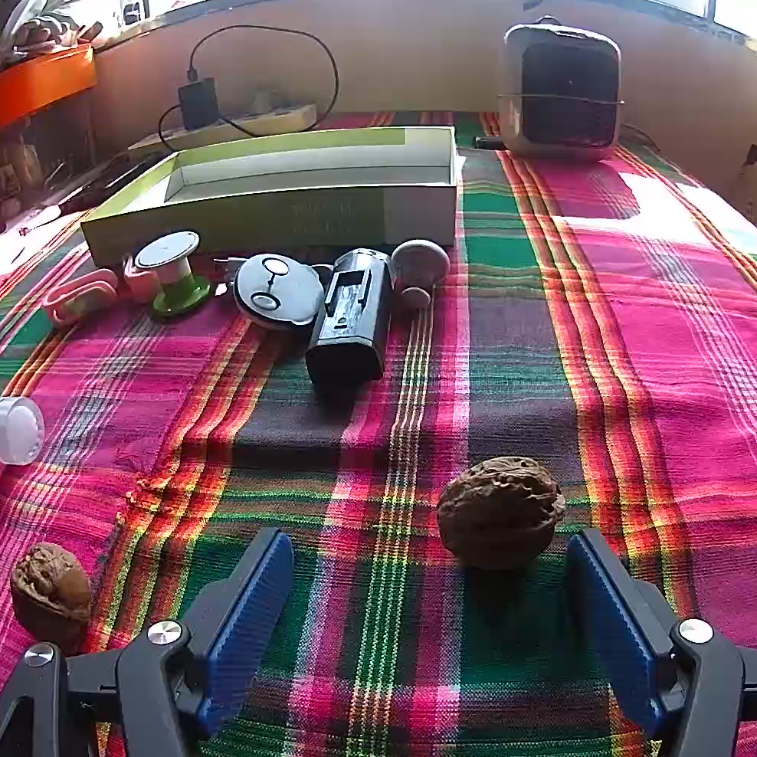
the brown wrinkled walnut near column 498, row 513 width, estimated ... 30 mm
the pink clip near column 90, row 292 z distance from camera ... 203 mm
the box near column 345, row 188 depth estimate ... 223 mm
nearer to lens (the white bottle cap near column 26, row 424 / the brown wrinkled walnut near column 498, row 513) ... the brown wrinkled walnut
